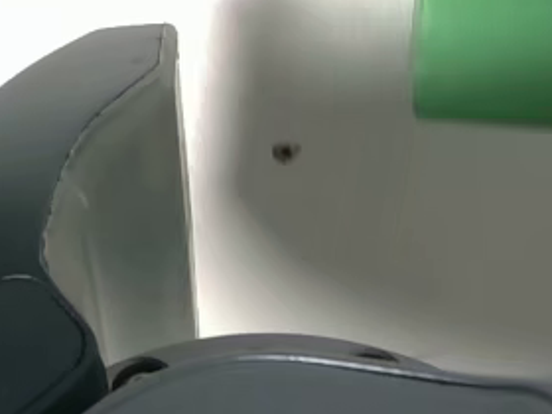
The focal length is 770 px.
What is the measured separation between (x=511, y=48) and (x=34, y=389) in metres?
0.12

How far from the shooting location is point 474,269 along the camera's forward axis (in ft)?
0.63

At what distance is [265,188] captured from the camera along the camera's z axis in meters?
0.19

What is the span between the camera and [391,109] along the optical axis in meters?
0.18

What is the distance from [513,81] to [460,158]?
27 mm

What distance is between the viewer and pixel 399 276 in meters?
0.20

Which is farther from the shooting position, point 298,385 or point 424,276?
point 424,276

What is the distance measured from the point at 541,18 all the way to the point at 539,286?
6.8cm

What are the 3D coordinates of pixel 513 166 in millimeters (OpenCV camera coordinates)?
(52, -10, 180)

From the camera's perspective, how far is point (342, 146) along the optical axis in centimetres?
18.5

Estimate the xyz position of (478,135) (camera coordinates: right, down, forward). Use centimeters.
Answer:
(4.5, -1.7, 17.9)

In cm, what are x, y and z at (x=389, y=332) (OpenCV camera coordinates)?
(2.7, 3.0, 20.3)

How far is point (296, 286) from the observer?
202 millimetres

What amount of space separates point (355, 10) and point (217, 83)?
0.04 m

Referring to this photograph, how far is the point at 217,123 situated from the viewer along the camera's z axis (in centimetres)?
18.8

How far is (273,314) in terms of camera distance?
0.21 metres

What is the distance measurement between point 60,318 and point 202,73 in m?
0.12

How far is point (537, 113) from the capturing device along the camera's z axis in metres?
0.16

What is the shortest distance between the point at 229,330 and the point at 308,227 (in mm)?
38

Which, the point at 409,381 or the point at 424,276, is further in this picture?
the point at 424,276
